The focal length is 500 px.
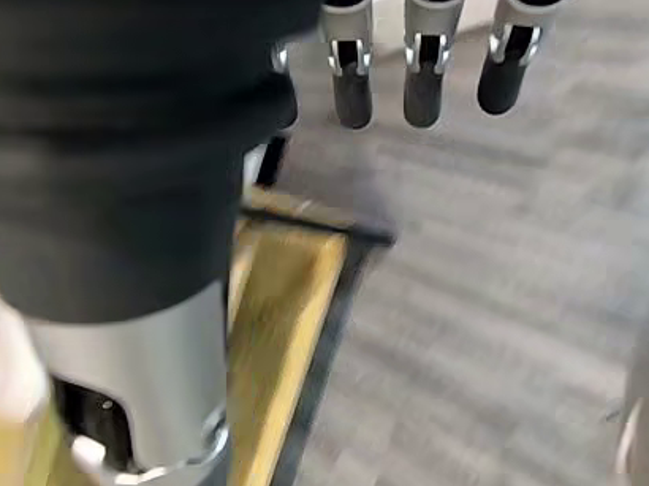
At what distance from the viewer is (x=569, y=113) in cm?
63.5

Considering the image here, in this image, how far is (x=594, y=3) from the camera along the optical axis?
2.058ft

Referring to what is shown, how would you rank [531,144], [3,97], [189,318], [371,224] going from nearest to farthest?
[3,97] < [189,318] < [531,144] < [371,224]

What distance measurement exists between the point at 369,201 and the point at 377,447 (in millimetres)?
361

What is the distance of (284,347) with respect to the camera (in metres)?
0.715

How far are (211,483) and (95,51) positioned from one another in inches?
2.84

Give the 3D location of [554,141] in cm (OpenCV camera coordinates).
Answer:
(29.9, -13.3, 64.1)

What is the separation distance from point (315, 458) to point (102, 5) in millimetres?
820

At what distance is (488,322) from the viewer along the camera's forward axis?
0.667 m

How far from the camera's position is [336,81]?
171 mm

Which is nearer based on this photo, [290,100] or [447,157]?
[290,100]

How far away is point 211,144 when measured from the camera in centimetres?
5.5

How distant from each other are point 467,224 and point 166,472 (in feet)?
2.155

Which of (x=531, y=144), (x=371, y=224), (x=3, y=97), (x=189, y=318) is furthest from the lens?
(x=371, y=224)

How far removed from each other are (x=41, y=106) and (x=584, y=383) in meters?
0.673

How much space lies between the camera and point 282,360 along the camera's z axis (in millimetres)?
715

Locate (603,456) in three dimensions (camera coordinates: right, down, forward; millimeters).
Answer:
(321, 244, 585)

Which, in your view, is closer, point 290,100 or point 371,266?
point 290,100

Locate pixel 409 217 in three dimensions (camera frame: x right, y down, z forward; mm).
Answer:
(126, -39, 739)

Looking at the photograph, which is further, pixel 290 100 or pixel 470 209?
pixel 470 209

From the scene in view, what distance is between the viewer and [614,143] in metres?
0.605

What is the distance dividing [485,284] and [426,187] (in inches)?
6.37

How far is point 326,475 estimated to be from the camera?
771mm
